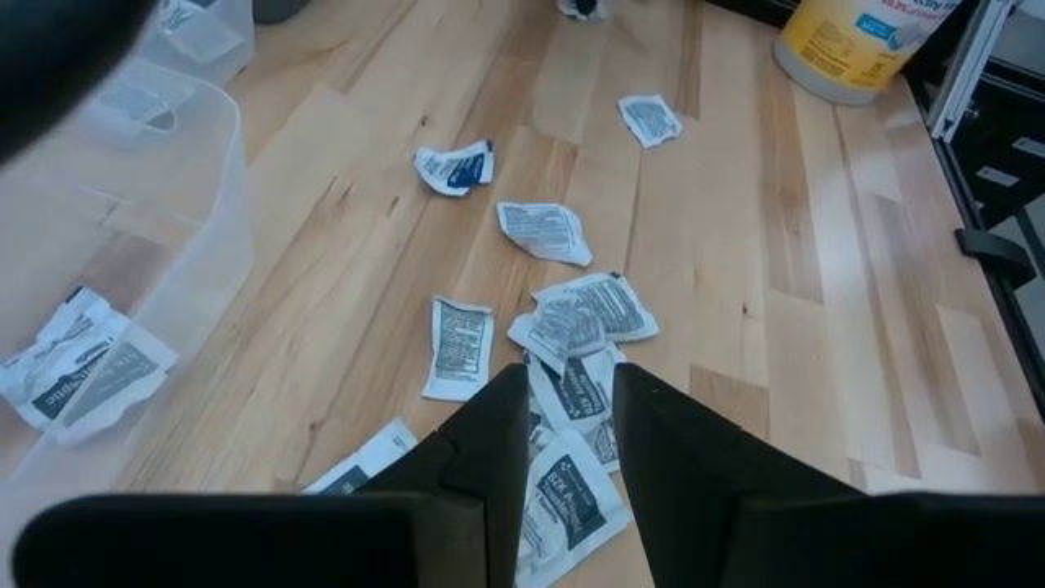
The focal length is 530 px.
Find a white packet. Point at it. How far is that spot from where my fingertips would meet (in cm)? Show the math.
Where the fingertips would meet: at (574, 391), depth ≈ 11.0 cm
White packet: at (539, 226), depth ≈ 30.6 cm
Forward = object depth - fingertip depth = 30.6 - 11.0 = 19.6 cm
Right of the fingertips ≈ -0.2 cm
Down from the fingertips ≈ -6.1 cm
Total distance = √(forward² + right² + down²) = √(19.6² + (-0.2)² + (-6.1)²) = 20.5 cm
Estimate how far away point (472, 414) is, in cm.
8.0
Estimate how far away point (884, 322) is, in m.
0.331
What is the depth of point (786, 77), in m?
0.484
